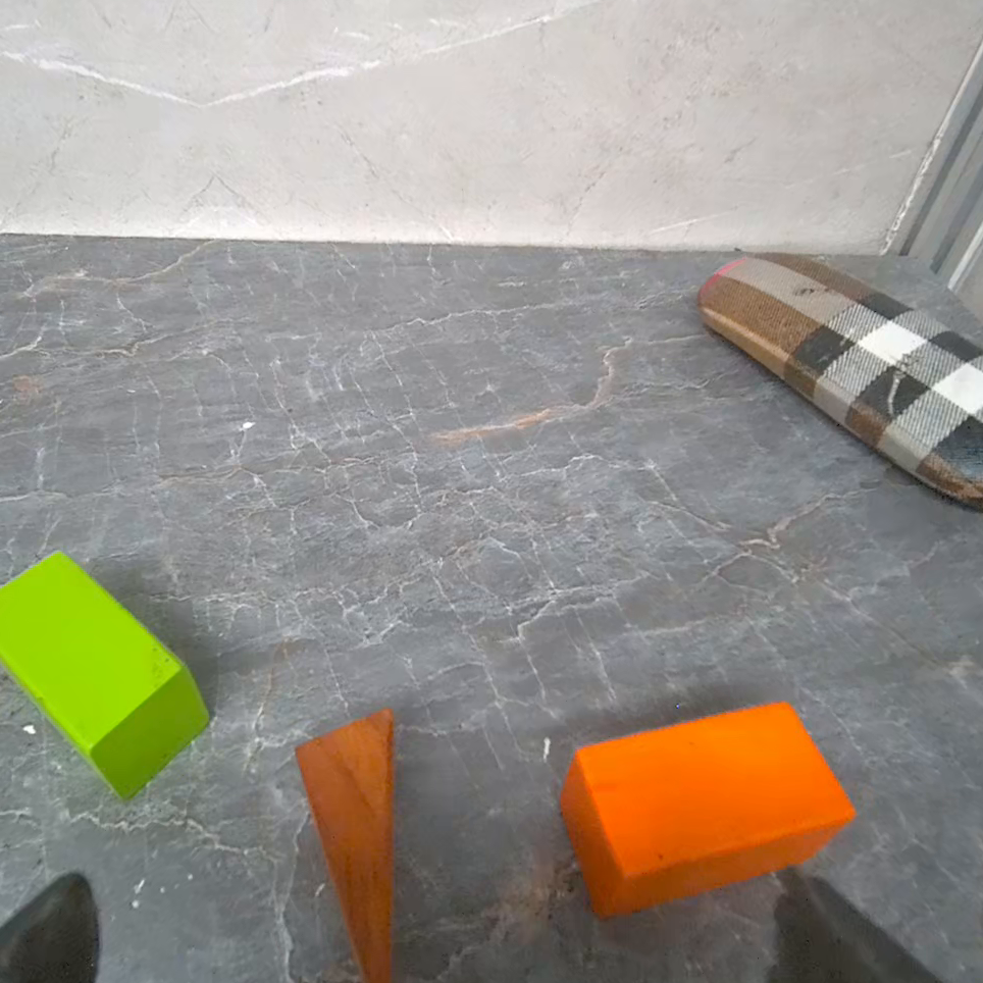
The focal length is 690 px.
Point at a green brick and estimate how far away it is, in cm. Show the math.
Pixel: (94, 668)
Opposite edges: (13, 580), (175, 755)
Size in pixels = sqrt((175 - 13)^2 + (755 - 580)^2) = 238 px
Actual size ≈ 6.5 cm
Distance = focal length * actual size / size in pixels = 690 * 6.5 / 238 = 18.8 cm
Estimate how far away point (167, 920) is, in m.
0.167
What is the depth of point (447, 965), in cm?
16.3
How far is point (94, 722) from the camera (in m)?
0.169
